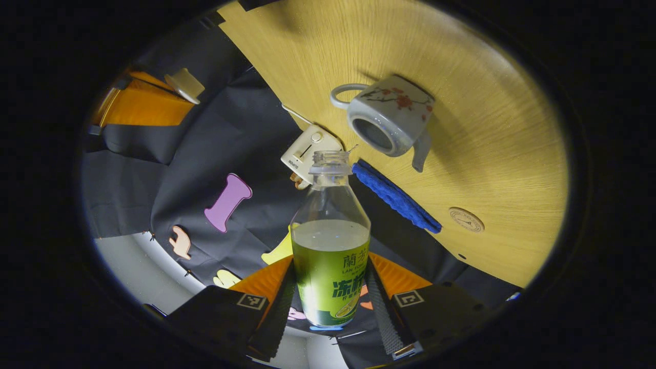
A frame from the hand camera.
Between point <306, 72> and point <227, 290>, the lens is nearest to point <227, 290>.
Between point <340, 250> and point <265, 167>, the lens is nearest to point <340, 250>.
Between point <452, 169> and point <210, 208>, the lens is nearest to point <452, 169>.
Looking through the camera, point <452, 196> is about 24cm away.
